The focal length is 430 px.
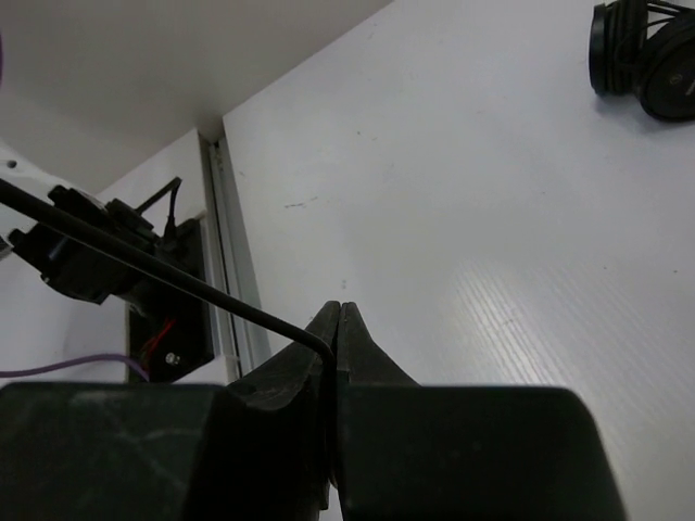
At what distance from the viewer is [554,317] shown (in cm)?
28.3

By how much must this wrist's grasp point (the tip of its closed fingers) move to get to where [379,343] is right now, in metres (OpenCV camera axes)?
(0.023, 0.047, 0.180)

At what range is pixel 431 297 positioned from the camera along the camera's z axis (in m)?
0.330

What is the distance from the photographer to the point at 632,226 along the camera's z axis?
29.1 cm

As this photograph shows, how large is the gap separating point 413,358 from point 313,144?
0.960 ft

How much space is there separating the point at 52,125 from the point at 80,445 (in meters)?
0.687

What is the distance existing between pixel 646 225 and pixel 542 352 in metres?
0.114

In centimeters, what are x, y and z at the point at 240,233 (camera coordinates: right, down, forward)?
(-13.1, -2.7, 48.1)

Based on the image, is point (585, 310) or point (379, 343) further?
point (379, 343)

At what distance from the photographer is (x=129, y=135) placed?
0.608 m

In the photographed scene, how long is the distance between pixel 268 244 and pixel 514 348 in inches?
10.35

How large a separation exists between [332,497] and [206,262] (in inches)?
16.70

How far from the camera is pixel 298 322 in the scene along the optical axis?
0.374 metres

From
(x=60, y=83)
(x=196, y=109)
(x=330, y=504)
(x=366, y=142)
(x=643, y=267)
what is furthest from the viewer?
(x=196, y=109)

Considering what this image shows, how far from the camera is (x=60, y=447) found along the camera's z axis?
0.101 feet

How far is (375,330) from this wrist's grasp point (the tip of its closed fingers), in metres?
0.193

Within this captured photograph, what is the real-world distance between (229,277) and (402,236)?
194 millimetres

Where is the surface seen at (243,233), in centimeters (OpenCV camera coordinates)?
(-12.7, -2.6, 47.8)

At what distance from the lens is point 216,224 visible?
51.3cm

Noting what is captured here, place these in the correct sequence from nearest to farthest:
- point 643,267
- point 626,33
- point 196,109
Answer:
point 643,267 → point 626,33 → point 196,109

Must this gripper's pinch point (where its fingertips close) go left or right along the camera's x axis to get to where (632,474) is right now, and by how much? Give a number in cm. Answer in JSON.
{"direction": "right", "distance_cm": 15.2}

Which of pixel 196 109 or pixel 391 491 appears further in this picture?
pixel 196 109

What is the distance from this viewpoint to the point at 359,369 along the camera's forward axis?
0.086m

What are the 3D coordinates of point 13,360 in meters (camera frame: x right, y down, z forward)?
(-0.435, 0.131, 0.534)

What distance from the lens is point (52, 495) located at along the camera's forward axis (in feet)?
0.094

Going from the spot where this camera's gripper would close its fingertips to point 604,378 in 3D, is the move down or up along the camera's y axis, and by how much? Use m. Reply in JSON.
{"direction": "down", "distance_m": 0.053}

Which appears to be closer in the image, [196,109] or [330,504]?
[330,504]
